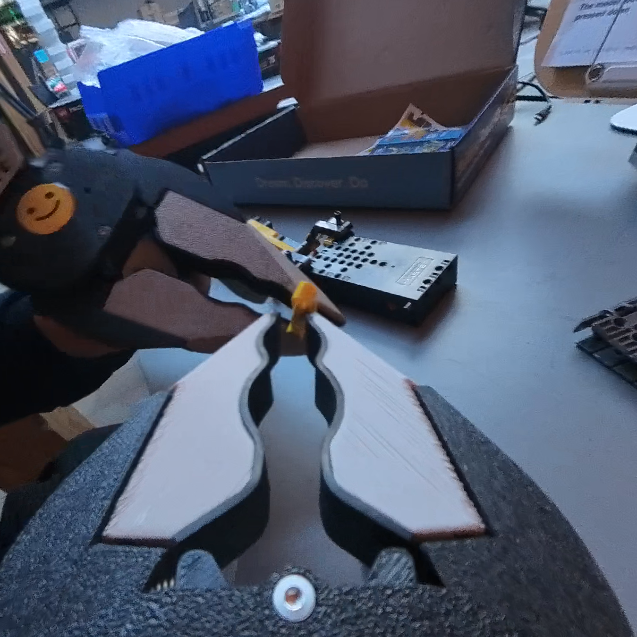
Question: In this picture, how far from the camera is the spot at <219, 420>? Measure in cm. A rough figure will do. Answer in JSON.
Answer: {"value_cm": 8}

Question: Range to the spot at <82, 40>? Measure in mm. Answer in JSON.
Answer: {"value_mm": 639}

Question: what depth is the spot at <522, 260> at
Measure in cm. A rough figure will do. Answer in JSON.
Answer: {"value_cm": 30}

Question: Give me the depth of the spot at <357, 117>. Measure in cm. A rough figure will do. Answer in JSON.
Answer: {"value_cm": 61}

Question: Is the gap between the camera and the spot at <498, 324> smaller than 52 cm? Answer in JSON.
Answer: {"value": true}

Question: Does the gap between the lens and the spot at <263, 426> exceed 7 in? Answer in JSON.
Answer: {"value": true}

